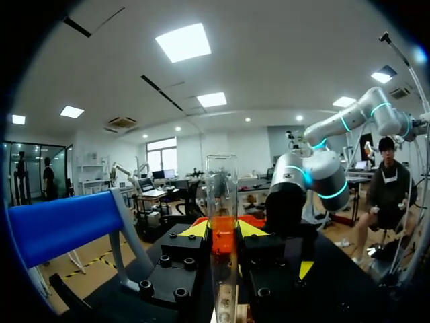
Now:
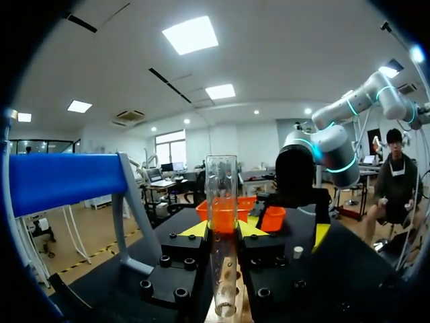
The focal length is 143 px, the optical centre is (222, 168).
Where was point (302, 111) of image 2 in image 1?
[293, 118]
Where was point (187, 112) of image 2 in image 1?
[179, 120]
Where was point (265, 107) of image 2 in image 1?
[256, 115]
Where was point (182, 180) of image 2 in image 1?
[173, 189]
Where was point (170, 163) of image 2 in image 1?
[162, 171]
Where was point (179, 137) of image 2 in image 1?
[170, 144]
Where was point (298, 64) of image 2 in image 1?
[291, 73]
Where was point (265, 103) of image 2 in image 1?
[256, 111]
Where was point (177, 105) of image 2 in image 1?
[169, 112]
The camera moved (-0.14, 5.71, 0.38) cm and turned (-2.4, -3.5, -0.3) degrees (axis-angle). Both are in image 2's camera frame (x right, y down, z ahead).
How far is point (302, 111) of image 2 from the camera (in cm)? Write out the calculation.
In image 1: (293, 118)
Lens distortion: too large to triangulate
Estimated depth ≈ 402.6 cm
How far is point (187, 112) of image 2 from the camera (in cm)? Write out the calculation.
In image 1: (179, 120)
Lens distortion: small
With the camera's turn undone = (179, 120) rotated by (2.4, 3.5, 0.3) degrees = (188, 114)
Parallax in y = 114 - 112 = 2 px, too small to triangulate
Estimated depth ≈ 390.5 cm
